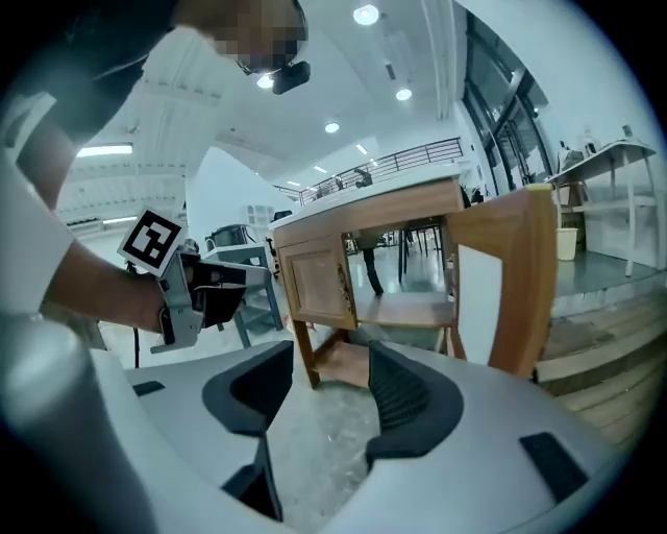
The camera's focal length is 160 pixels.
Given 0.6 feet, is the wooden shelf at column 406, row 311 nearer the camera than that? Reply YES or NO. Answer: NO
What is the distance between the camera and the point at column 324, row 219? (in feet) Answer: 1.4 feet
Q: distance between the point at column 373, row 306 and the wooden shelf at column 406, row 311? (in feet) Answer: 0.4 feet
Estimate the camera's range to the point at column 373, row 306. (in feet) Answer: 1.8 feet
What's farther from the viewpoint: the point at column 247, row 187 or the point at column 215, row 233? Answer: The point at column 247, row 187
